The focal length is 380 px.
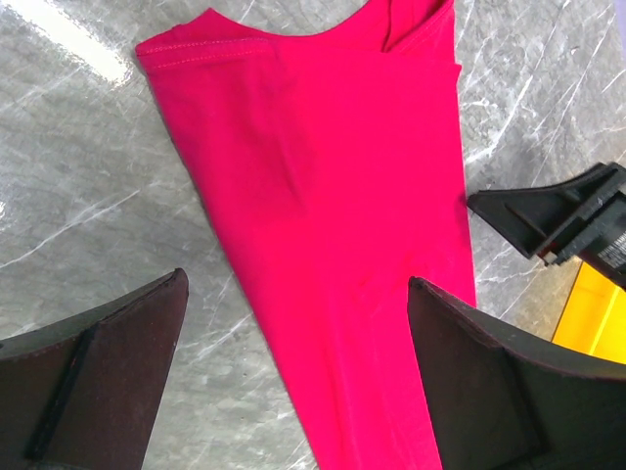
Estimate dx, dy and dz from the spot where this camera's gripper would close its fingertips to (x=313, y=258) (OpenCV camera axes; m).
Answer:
(0.007, 0.000, 0.165)

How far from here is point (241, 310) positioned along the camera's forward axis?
0.299 meters

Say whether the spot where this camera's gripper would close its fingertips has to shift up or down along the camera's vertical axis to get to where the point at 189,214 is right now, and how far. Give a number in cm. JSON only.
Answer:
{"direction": "up", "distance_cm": 3.3}

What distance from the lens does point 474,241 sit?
44.9 cm

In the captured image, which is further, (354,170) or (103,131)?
(354,170)

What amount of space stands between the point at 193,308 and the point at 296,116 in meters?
0.157

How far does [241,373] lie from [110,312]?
236 mm

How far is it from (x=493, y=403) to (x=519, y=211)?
0.315 m

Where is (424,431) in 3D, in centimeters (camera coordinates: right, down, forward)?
(14.3, 24.7, 48.4)

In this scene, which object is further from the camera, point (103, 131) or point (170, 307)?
point (103, 131)

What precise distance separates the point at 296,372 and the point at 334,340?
0.044 metres

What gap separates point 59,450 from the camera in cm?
7.7

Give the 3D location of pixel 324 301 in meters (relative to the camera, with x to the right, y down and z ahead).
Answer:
(0.011, 0.055, 0.334)

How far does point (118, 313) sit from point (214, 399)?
0.240m

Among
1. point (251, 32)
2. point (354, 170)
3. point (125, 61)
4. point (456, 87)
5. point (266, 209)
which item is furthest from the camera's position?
point (456, 87)

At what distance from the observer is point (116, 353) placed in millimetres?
97

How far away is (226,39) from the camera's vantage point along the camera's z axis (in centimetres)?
23.1

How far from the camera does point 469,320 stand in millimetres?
98

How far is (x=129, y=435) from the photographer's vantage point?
0.104 meters

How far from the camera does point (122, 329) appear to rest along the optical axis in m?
0.099

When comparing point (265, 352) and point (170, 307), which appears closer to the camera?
point (170, 307)

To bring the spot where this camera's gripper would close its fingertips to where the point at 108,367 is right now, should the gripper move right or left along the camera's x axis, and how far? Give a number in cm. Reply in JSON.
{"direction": "left", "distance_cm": 4.4}

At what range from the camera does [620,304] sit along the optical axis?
598 mm

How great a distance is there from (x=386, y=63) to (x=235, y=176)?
0.152 metres

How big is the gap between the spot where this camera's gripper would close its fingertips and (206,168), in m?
0.132

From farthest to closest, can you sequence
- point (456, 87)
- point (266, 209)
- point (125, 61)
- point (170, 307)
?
point (456, 87), point (266, 209), point (125, 61), point (170, 307)

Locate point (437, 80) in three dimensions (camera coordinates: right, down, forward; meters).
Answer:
(0.111, -0.138, 0.335)
